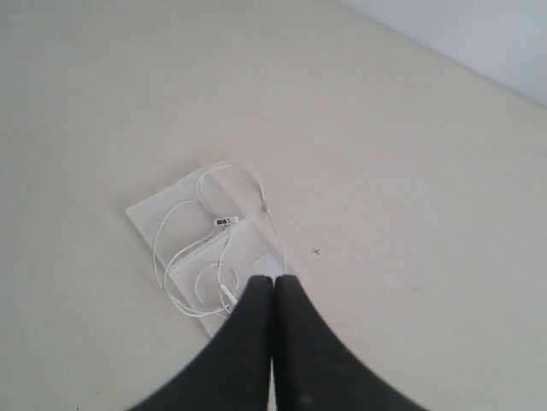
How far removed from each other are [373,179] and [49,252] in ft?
1.253

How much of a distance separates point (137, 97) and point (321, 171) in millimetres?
292

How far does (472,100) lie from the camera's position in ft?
1.977

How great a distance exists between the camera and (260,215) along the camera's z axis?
1.612 feet

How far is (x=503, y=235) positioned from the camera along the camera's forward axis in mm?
473

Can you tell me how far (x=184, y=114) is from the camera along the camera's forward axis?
0.591m

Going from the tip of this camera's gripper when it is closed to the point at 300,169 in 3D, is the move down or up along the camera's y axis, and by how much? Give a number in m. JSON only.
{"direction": "up", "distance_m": 0.056}

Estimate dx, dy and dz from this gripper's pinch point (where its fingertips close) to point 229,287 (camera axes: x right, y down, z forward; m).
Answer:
(-0.044, 0.070, 0.319)

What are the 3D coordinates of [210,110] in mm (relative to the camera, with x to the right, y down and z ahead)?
(-87, -111, 596)

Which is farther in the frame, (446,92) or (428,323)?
(446,92)

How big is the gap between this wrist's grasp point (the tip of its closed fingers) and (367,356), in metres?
0.318

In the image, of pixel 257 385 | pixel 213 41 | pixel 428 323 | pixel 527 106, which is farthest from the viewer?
pixel 213 41

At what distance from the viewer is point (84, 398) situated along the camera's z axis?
14.92 inches

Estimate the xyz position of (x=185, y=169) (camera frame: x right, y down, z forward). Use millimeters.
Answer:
(-109, -25, 533)

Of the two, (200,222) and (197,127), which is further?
(197,127)

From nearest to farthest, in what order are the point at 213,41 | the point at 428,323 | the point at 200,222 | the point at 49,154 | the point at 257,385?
the point at 257,385 < the point at 428,323 < the point at 200,222 < the point at 49,154 < the point at 213,41

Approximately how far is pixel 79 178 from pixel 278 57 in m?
0.343

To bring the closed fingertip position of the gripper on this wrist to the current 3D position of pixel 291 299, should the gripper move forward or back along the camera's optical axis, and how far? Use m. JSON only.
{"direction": "back", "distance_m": 0.020}

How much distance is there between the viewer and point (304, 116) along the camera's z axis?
1.925ft

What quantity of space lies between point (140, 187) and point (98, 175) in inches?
2.28

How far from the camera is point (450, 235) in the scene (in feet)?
1.557

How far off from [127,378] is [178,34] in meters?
0.529

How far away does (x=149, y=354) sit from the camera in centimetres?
40.1

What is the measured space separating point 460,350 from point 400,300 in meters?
0.068

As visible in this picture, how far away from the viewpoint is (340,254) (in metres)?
0.461

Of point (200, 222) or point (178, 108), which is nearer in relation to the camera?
point (200, 222)

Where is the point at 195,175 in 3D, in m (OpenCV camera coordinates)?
(-0.096, -0.017, 0.525)
